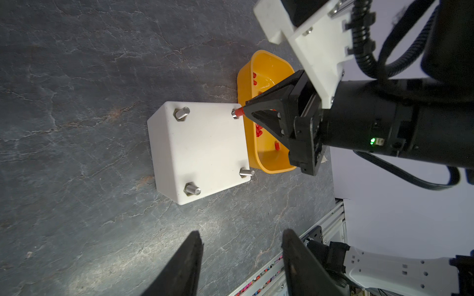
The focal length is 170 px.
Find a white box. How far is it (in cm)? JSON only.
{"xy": [198, 146], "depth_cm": 19.6}
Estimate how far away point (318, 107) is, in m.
0.122
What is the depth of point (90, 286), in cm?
21.1
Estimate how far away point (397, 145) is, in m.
0.104
